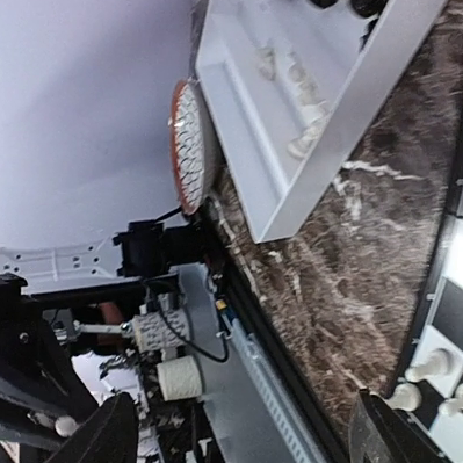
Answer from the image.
Given the gripper's current pointing direction, how far ahead of the fingertips is the white divided tray near (362, 78)? Answer: 159 mm
How far to the side of the end effector does the white divided tray near (362, 78) lie? Answer: 66 mm to the right
Looking at this wrist-camera photo, should the end effector go up or down to be pointed right at the white divided tray near (362, 78)? Answer: up
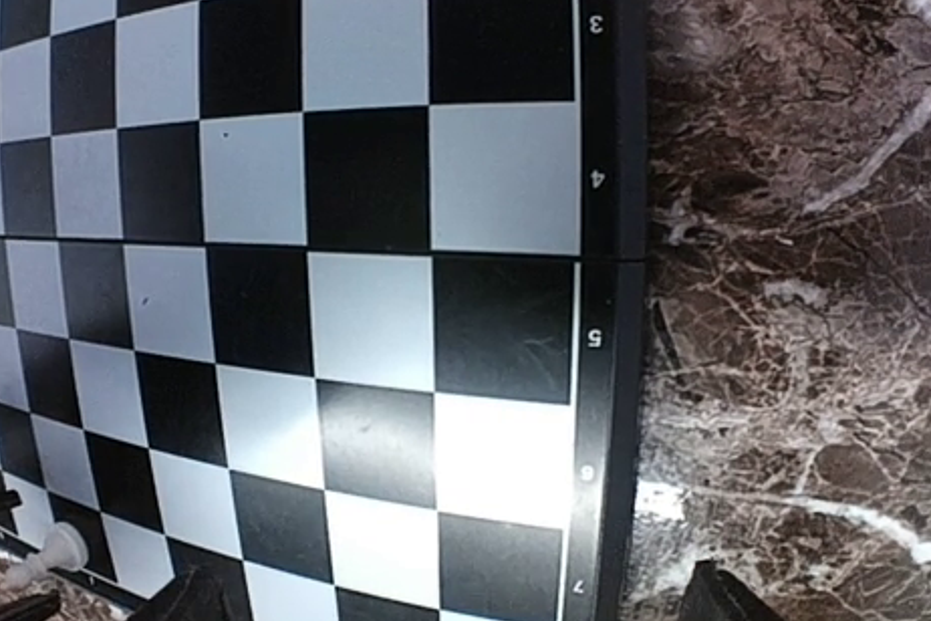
Given the gripper's current pointing direction, how far ahead of the fingertips is the chessboard near (279, 51)? Answer: 100 mm
How far to the side of the end effector does the white pawn near (63, 553) lie? Answer: 142 mm to the left
Looking at this wrist-camera photo, should the end effector go up or down to be pointed right at the chessboard near (279, 51)? Answer: up
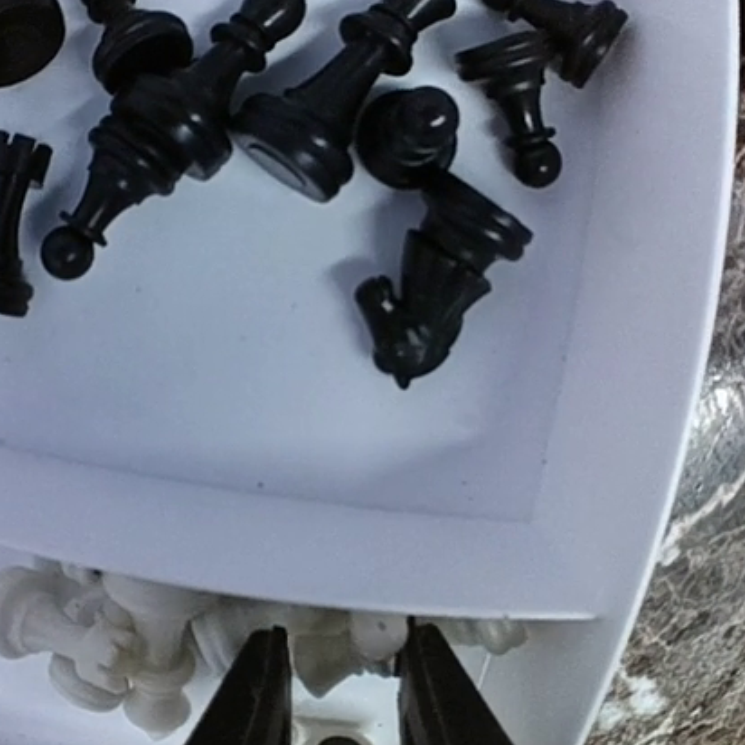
Given the gripper's current pointing direction, how far ahead of the fingertips is the white divided tray near (187, 420)? Answer: 19 mm
How far to the side of the end effector does the white pawn near (22, 621) lie? Answer: 59 mm to the left
Looking at this wrist-camera photo, should the end effector go up or down to be pointed right at the white divided tray near (187, 420)? Answer: up
